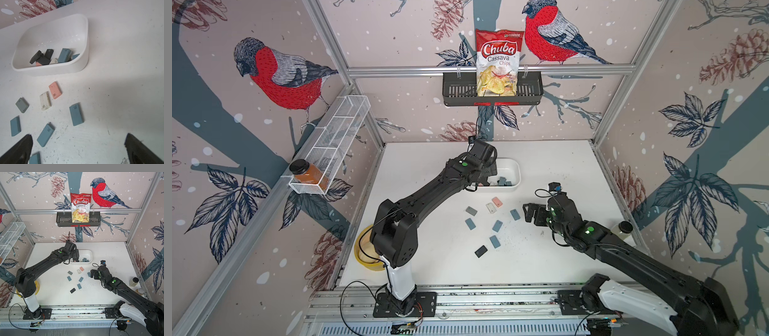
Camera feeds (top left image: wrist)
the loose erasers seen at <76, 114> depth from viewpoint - 23.2cm
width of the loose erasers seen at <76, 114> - 2.8cm
